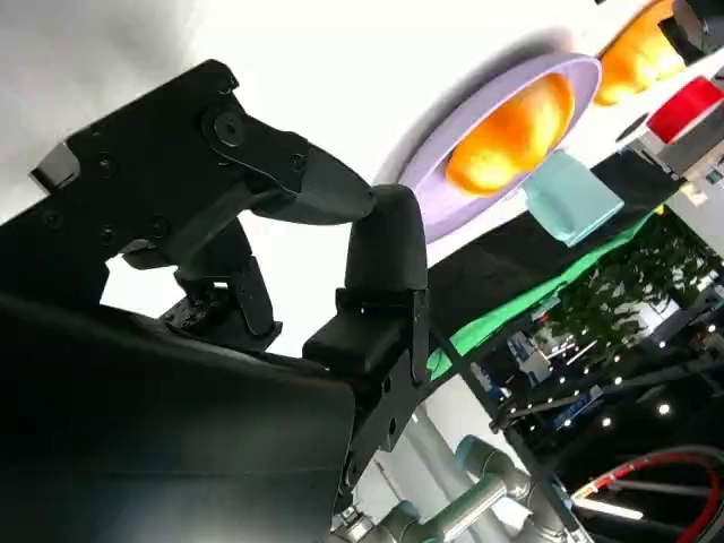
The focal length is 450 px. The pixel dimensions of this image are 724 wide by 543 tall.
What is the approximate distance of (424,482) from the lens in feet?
6.025

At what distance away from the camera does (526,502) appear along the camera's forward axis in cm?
158.8

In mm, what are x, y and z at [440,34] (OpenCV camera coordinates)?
(39, -121, 220)

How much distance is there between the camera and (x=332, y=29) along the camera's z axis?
0.178m

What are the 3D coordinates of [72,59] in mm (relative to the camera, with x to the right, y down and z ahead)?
(-85, -64, 129)

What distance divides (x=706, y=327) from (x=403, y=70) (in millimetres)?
5570

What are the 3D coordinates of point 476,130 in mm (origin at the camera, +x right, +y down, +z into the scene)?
(76, -97, 294)

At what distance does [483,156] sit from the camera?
30.3 centimetres

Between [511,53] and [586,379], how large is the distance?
17.922 ft

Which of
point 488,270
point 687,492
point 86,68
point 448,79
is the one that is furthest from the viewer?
point 687,492

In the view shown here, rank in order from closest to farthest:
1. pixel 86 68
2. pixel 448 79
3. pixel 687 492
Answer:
pixel 86 68, pixel 448 79, pixel 687 492

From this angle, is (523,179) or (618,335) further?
(618,335)

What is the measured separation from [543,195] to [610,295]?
4.299 metres

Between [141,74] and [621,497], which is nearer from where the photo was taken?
[141,74]

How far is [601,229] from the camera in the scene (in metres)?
1.052

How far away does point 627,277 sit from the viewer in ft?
13.514

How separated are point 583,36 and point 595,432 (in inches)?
223.64

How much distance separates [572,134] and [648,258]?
13.836ft

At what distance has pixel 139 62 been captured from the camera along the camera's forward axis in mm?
142

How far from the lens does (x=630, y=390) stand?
487.3 cm

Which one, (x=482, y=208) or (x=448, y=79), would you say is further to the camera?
(x=482, y=208)

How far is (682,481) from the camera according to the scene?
14.117 ft

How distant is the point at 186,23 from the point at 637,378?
5657 millimetres
